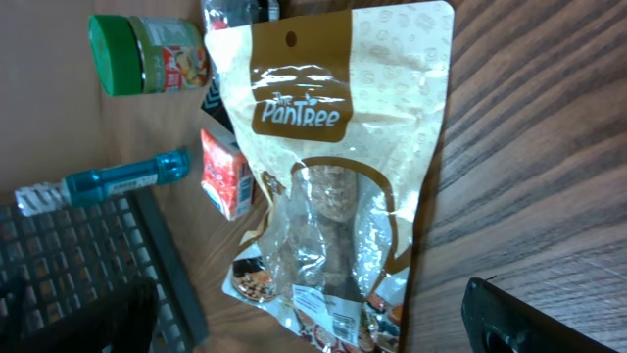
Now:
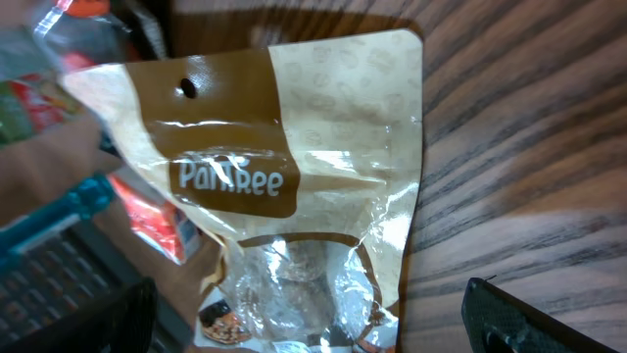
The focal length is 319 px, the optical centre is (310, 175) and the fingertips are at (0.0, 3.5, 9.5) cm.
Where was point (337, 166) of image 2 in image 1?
[382, 101]
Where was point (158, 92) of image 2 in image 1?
[268, 43]
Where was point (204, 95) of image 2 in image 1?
[300, 44]
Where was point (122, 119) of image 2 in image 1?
[235, 67]
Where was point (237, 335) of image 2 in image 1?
[259, 294]
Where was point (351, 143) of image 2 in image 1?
[395, 82]
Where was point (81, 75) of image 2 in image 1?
[219, 34]
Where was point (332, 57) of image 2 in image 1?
[392, 18]
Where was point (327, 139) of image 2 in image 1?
[378, 78]
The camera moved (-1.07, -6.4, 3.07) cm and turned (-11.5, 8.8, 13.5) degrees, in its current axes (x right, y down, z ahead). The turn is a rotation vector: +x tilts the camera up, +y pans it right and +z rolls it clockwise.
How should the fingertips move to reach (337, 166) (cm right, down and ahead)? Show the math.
Same point in image 1: (382, 101)
Lens distortion: small
With the camera's turn undone = (382, 101) rotated by (11.5, -8.8, -13.5) degrees = (308, 22)
Shift in y = 22 − 166 = -144 px
Pixels from centre = 22 − 175 = -153 px
Depth = (focal length × move down − pixels from centre × move ahead) / shift = (319 × (-6.4) − (-153) × 3.07) / (-144) = (-2041.6 − (-469.71)) / (-144) = -1571.89 / (-144) = 10.9 cm
Right of the camera = (x − centre x) × depth / focal length = (337 − 310) × 10.9 / 319 = 0.9 cm
Down from the camera = (y − centre y) × depth / focal length = (166 − 175) × 10.9 / 319 = -0.3 cm
Offset = (right, down, depth) − fingertips = (0.9, -0.3, 10.9) − (0.0, 3.5, 9.5) = (0.9, -3.8, 1.4) cm
Between the fingers? no
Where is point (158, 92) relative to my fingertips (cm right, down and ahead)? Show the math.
Same point in image 1: (268, 43)
Lens distortion: small
With the camera's turn undone = (268, 43) rotated by (11.5, -8.8, -13.5) degrees = (166, -25)
Shift in y = -25 − 92 = -117 px
Pixels from centre = -25 − 175 = -200 px
Depth = (focal length × move down − pixels from centre × move ahead) / shift = (319 × (-6.4) − (-200) × 3.07) / (-117) = (-2041.6 − (-614)) / (-117) = -1427.6 / (-117) = 12.2 cm
Right of the camera = (x − centre x) × depth / focal length = (158 − 310) × 12.2 / 319 = -5.8 cm
Down from the camera = (y − centre y) × depth / focal length = (92 − 175) × 12.2 / 319 = -3.2 cm
Offset = (right, down, depth) − fingertips = (-5.8, -3.2, 12.2) − (0.0, 3.5, 9.5) = (-5.8, -6.7, 2.7) cm
Between the fingers? no
